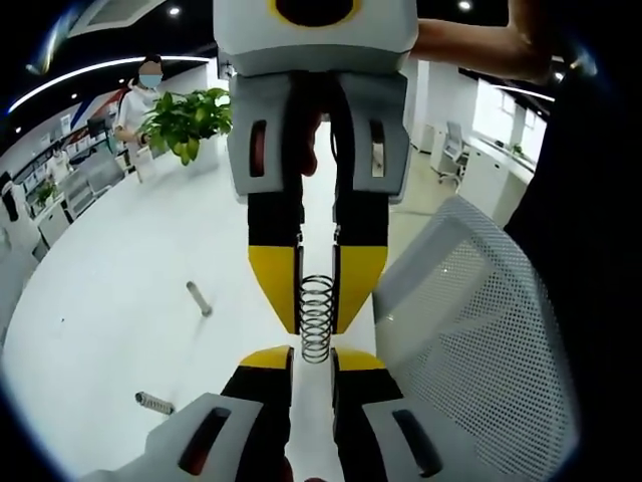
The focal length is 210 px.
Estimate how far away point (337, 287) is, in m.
0.09
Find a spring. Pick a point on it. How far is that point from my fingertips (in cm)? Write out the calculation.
Where the fingertips would meet: pixel (321, 350), depth ≈ 11.6 cm
Spring: pixel (317, 306), depth ≈ 10.1 cm
Ahead = object depth - fingertip depth = 10.1 - 11.6 = -1.5 cm
Right of the fingertips ≈ -0.3 cm
Down from the fingertips ≈ -3.1 cm
Total distance = √(ahead² + right² + down²) = √((-1.5)² + (-0.3)² + (-3.1)²) = 3.5 cm
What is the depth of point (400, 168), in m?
0.08
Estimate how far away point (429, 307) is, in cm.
22.4
